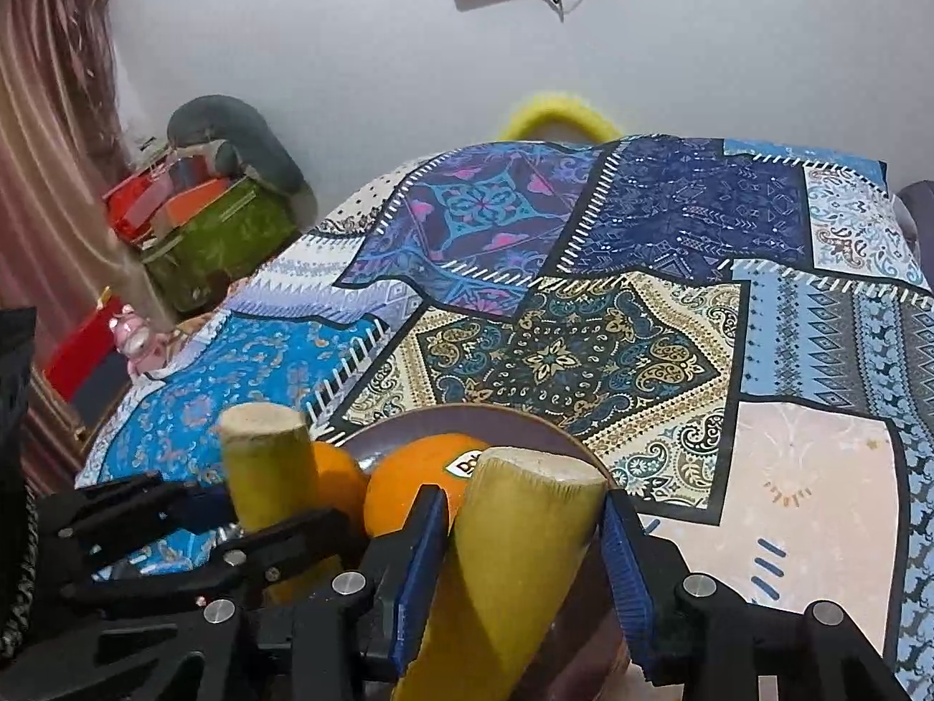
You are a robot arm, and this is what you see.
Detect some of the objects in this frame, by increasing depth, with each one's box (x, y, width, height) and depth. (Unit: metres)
1. orange fruit: [364, 433, 125, 105]; 0.166 m
2. yellow chair: [499, 94, 125, 50]; 1.000 m
3. green box: [141, 178, 155, 136]; 1.095 m

